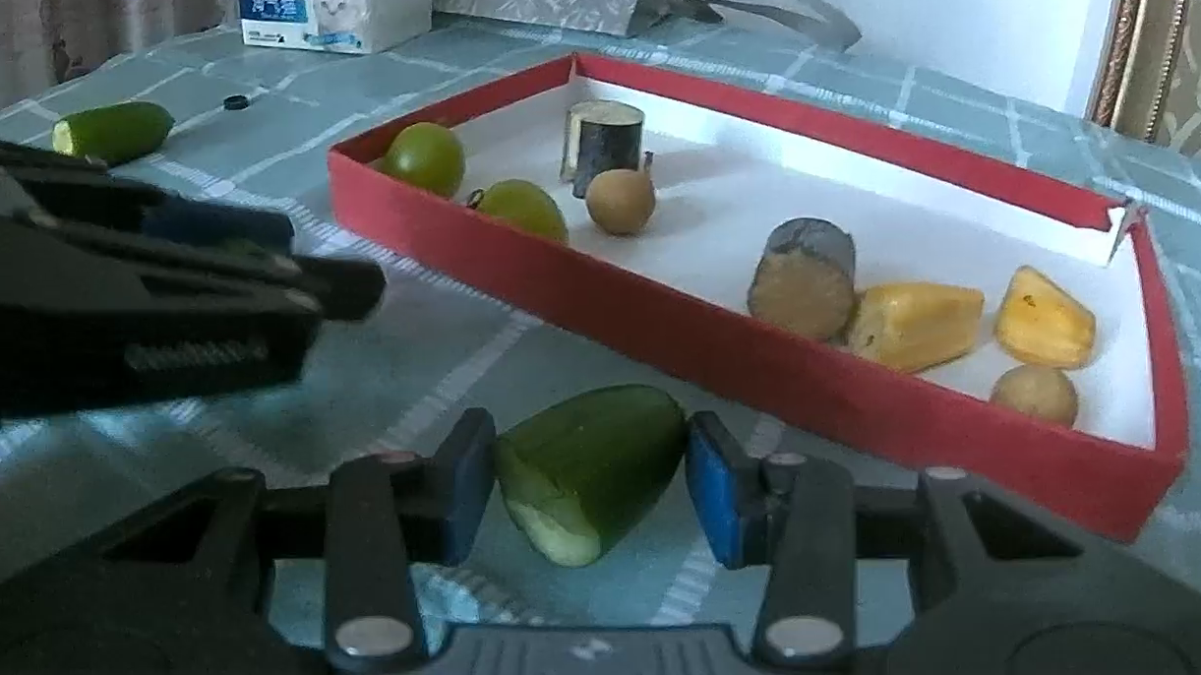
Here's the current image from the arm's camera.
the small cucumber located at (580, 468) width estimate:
26 mm
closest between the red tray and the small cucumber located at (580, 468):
the small cucumber
